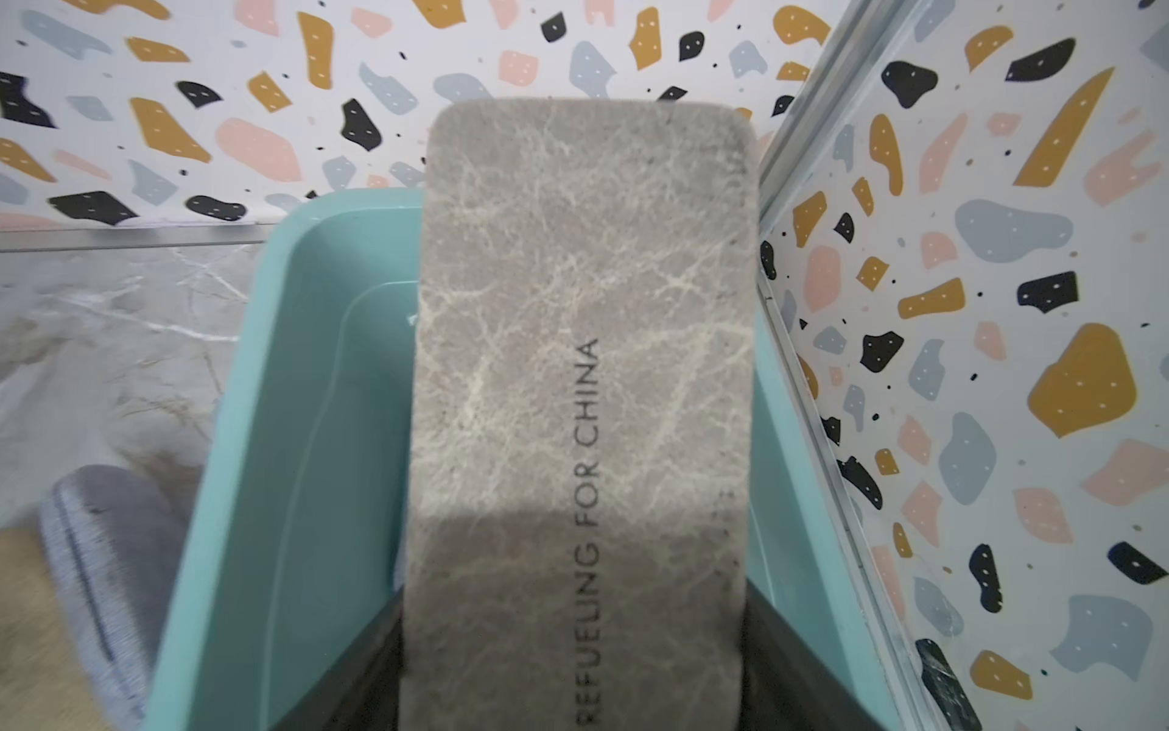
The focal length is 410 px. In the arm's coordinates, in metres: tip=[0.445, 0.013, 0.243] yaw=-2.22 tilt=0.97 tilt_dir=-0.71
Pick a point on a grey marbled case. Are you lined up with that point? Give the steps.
Grey marbled case: at (581, 317)
Spot straight below the gripper: (578, 597)
Gap right in the picture ≈ -0.004 m
Gap up in the picture ≈ 0.041 m
Picture right, in the arm's axes = (cos(yaw), sin(yaw)) = (cos(-2.22), sin(-2.22)) = (-0.605, -0.797)
Picture up, in the arm's axes = (-sin(yaw), cos(yaw)) = (0.797, -0.605)
Move = gap right · picture right + gap up · picture up = -0.004 · (-0.605, -0.797) + 0.041 · (0.797, -0.605) = (0.035, -0.022) m
New position = tip + move = (0.445, 0.013) + (0.035, -0.022) = (0.480, -0.009) m
Length of the move = √(0.035² + (-0.022)²) = 0.041 m
Lined up (within 0.02 m)? 0.041 ≥ 0.02, so no
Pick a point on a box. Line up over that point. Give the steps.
Box: at (253, 443)
Spot straight below the gripper: (578, 597)
Gap right in the picture ≈ -0.114 m
Gap up in the picture ≈ 0.045 m
Picture right, in the arm's axes = (cos(yaw), sin(yaw)) = (cos(-2.22), sin(-2.22)) = (-0.605, -0.797)
Picture up, in the arm's axes = (-sin(yaw), cos(yaw)) = (0.797, -0.605)
Move = gap right · picture right + gap up · picture up = -0.114 · (-0.605, -0.797) + 0.045 · (0.797, -0.605) = (0.105, 0.064) m
New position = tip + move = (0.445, 0.013) + (0.105, 0.064) = (0.550, 0.077) m
Length of the move = √(0.105² + 0.064²) = 0.123 m
Lined up before the move (within 0.02 m)? 0.123 ≥ 0.02, so no
